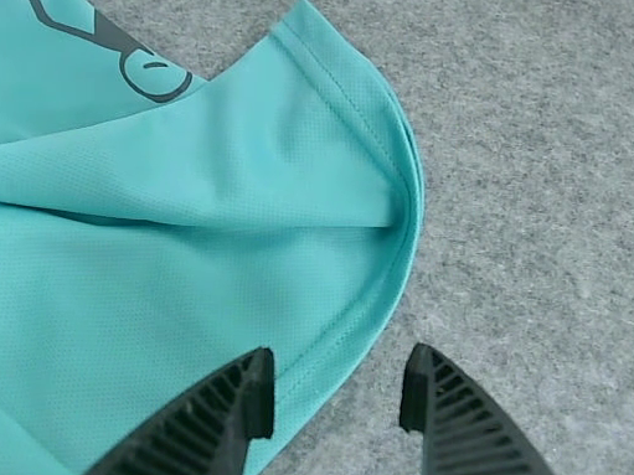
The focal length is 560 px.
**Is it the case that pixel 71,133 is closer to the camera than pixel 566,205?
a: Yes b: No**
a

**Relative to the camera, is pixel 263,453 farther off than the shirt at 123,236?
a: Yes b: No**
b

**The shirt at 123,236 to pixel 496,181, how far?
a: 0.304 meters b: 0.040 meters c: 0.078 meters d: 0.154 meters**
d

**What's the camera depth reading for pixel 196,144?
a: 0.109 meters b: 0.312 meters c: 0.155 meters d: 0.220 meters**
d

